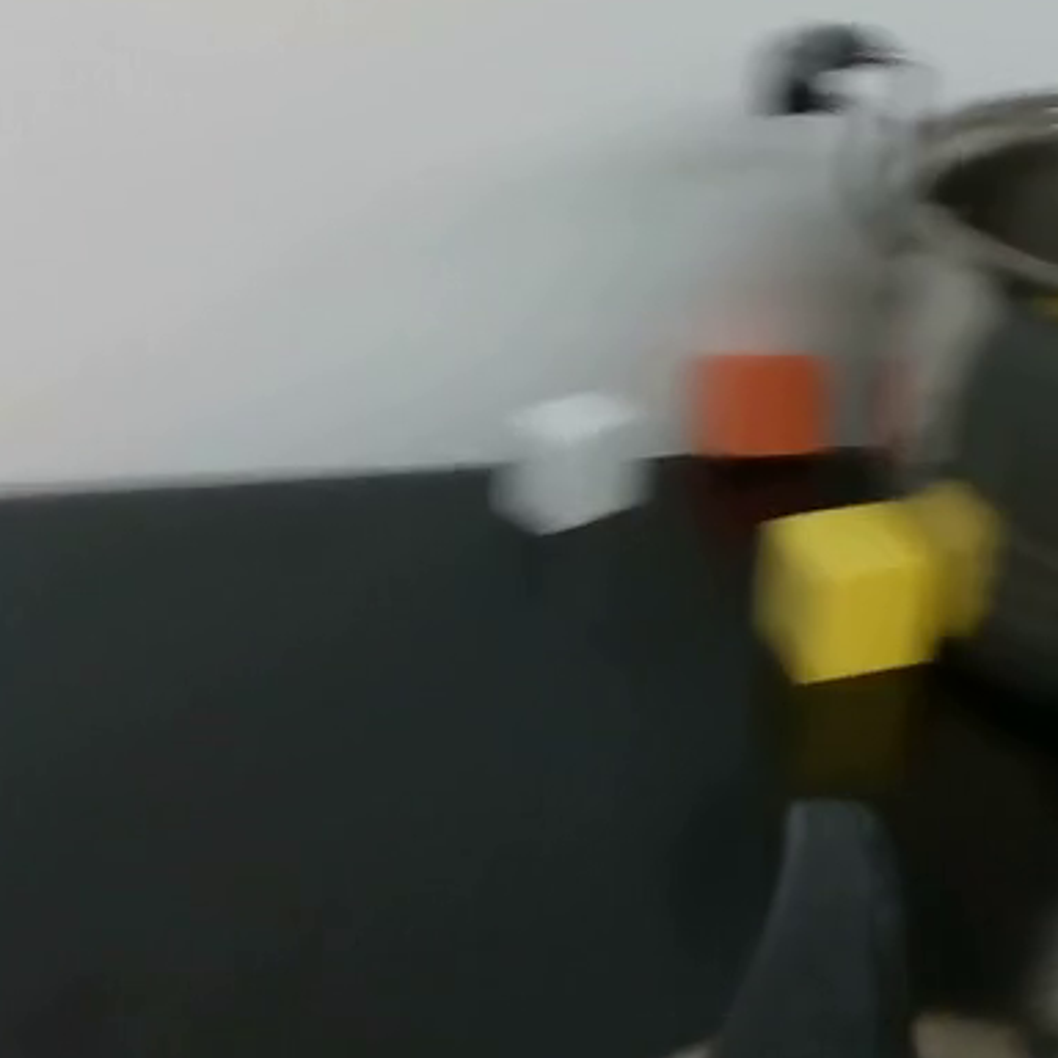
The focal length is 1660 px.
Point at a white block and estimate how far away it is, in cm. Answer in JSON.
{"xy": [574, 472], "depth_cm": 57.0}
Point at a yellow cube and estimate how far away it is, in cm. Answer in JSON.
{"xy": [849, 577], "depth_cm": 48.7}
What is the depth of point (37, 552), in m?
0.548
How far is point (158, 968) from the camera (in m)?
0.376
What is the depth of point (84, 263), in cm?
54.3
